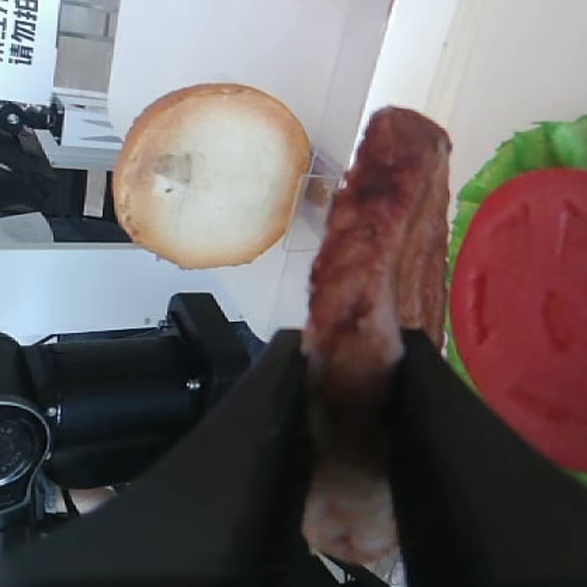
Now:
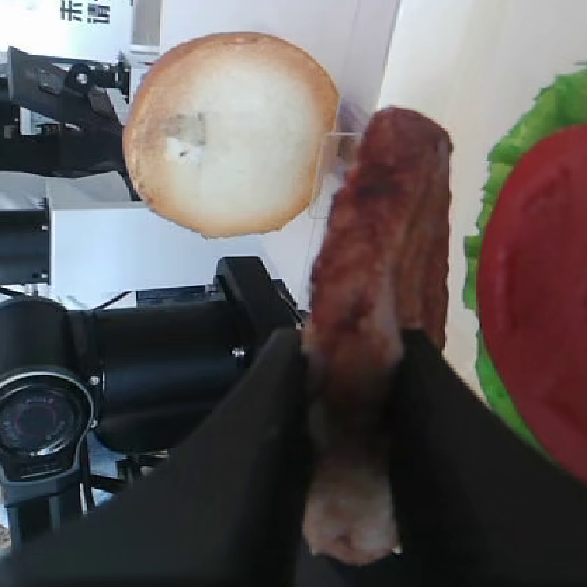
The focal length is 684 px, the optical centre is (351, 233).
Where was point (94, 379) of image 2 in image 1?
[52, 411]
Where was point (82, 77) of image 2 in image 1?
[12, 118]
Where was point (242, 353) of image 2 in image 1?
[197, 385]
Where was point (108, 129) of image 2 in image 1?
[40, 170]
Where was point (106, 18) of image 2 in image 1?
[28, 60]
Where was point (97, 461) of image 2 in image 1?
[46, 496]
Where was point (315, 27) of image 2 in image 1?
[283, 81]
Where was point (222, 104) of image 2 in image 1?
[207, 147]
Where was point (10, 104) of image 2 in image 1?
out of view
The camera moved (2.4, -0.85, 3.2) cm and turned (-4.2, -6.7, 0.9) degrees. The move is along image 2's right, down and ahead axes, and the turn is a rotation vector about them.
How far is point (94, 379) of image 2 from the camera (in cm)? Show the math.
Same point in image 1: (52, 411)
Lens distortion: small
With the camera's turn undone = (52, 411) rotated by (4.2, 6.7, -0.9) degrees = (149, 356)
Parallax in x = 149 - 94 = 55 px
Pixels from centre = 149 - 351 = -202 px
Depth = (focal length * move right - pixels from centre * move ahead) / parallax = (684 * 2.4 - (-202) * 3.2) / 55 = (1641.6 - (-646.4)) / 55 = 2288 / 55 = 41.6 cm
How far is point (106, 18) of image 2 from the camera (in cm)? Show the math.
Same point in image 1: (28, 60)
Lens distortion: small
With the camera's turn undone = (28, 60) rotated by (4.2, 6.7, -0.9) degrees = (113, 19)
Parallax in x = 113 - 106 = 7 px, too small to triangulate
Depth ≈ 280.4 cm
